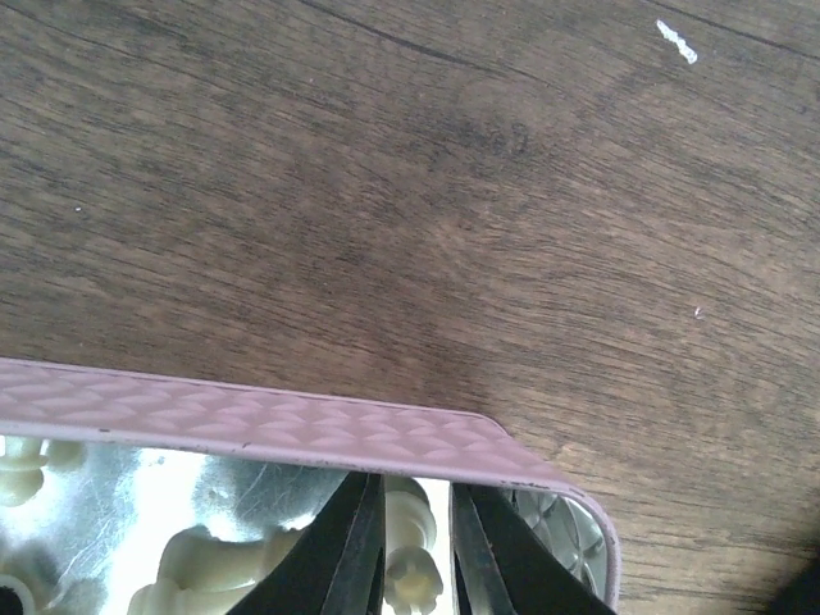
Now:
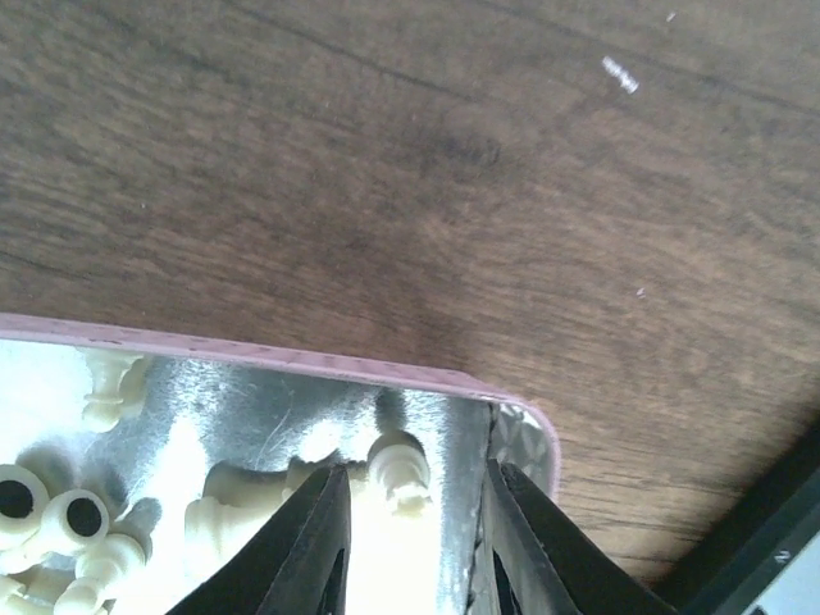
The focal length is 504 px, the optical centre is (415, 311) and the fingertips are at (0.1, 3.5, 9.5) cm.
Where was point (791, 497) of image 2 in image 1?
out of view
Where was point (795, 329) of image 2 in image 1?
out of view
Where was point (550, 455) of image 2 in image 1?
[608, 558]
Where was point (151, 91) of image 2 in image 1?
[86, 62]
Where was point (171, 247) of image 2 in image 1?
[114, 262]
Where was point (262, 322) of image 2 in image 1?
[230, 354]
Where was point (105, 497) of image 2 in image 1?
[30, 579]
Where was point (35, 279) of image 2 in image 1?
out of view
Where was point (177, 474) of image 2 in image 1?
[124, 550]
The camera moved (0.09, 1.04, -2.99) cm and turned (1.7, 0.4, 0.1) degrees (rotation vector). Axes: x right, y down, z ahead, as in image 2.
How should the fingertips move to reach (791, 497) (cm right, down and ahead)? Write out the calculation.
In image 1: out of view, so can't triangulate
Depth by eye ≈ 15.5 cm
Right of the camera ≈ 11.7 cm
Down from the camera ≈ 5.8 cm
Offset = (right, down, depth) - fingertips = (11.7, 5.8, 15.5) - (0.1, 3.5, 9.5) = (11.6, 2.3, 6.0) cm
If I closed now, would that point be between the fingertips? no
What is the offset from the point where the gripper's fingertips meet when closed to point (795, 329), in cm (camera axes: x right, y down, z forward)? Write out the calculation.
In image 1: out of view, so can't triangulate
Depth by eye ≈ 17.4 cm
Right of the camera ≈ 13.3 cm
Down from the camera ≈ 0.6 cm
Offset = (right, down, depth) - fingertips = (13.3, 0.6, 17.4) - (0.1, 3.5, 9.5) = (13.2, -2.9, 7.9) cm
If I closed now, would that point be between the fingertips? no
